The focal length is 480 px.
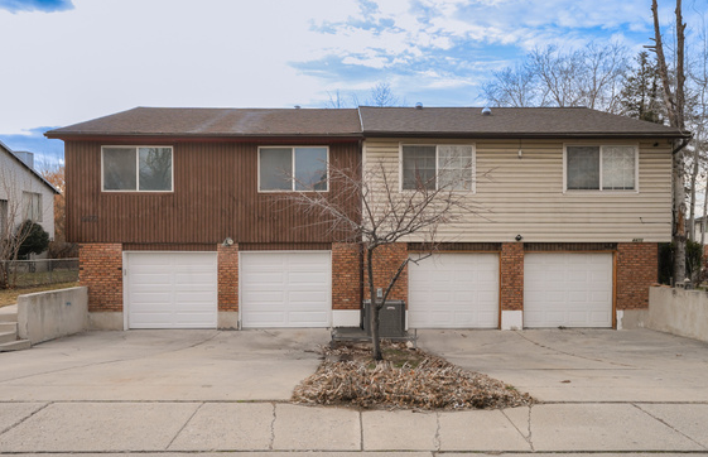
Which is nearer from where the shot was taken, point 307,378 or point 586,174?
point 307,378

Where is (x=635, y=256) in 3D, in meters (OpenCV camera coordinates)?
(7.25, 0.73, 12.35)

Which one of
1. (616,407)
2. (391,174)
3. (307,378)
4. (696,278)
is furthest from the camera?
(696,278)

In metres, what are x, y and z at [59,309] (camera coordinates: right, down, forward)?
(-6.74, 1.86, 11.27)

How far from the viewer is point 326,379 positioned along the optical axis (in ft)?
21.3

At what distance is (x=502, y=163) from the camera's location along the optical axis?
12.3 metres

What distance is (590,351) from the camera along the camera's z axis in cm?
992

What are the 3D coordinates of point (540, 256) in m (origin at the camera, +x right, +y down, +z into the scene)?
(4.83, 0.73, 12.44)

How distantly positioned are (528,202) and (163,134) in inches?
363

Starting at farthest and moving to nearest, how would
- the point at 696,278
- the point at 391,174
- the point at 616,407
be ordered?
the point at 696,278
the point at 391,174
the point at 616,407

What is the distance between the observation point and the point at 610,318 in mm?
12503

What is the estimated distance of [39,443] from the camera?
16.0 ft

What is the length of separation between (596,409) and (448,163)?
750 cm

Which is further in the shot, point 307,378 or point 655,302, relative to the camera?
point 655,302

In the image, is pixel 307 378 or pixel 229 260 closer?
pixel 307 378

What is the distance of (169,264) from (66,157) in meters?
3.68

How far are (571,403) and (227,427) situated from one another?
13.3 feet

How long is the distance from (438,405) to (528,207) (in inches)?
310

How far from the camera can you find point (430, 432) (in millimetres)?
5058

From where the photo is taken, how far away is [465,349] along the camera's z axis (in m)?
10.2

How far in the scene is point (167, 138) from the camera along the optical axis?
39.5 ft

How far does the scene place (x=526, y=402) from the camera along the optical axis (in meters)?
5.91

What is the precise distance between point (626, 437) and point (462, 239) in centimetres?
750
